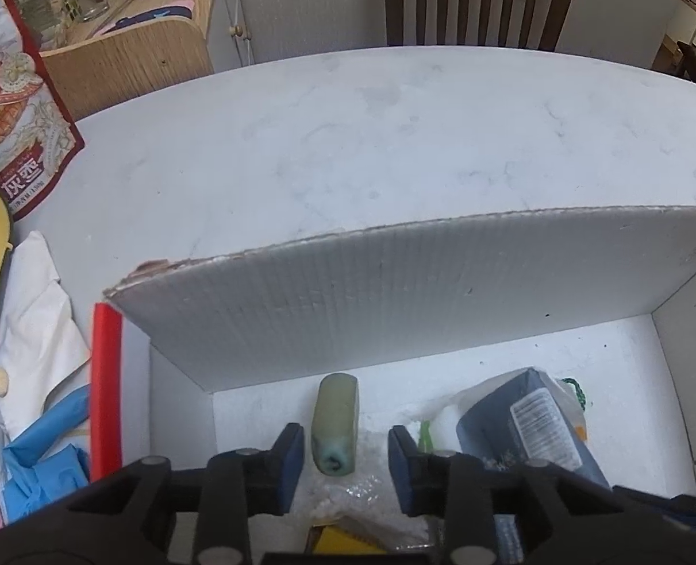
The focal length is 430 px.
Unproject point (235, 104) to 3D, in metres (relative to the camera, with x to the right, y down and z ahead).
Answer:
(-0.091, -0.147, 0.321)

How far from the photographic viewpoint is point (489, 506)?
0.069 metres

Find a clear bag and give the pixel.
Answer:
(374,478)

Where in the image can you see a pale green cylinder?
(337,426)

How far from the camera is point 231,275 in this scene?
0.419ft

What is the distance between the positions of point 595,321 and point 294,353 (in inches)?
6.46

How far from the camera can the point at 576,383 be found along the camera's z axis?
19.5 centimetres

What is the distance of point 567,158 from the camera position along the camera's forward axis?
0.933ft

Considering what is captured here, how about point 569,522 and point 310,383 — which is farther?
point 310,383

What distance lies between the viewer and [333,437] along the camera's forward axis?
0.150 metres

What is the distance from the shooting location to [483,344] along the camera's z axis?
211 mm

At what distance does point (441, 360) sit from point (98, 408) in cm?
15.9

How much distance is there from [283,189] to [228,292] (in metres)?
0.152

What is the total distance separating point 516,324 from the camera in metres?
0.197

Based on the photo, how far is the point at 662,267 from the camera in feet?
0.538

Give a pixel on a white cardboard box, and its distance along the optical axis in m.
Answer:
(415, 287), 0.154 m

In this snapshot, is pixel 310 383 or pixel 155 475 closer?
pixel 155 475

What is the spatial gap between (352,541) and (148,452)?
0.087 meters

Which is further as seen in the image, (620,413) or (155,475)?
(620,413)

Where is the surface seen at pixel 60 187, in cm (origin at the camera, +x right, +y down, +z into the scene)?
(-23.7, -8.6, 29.3)
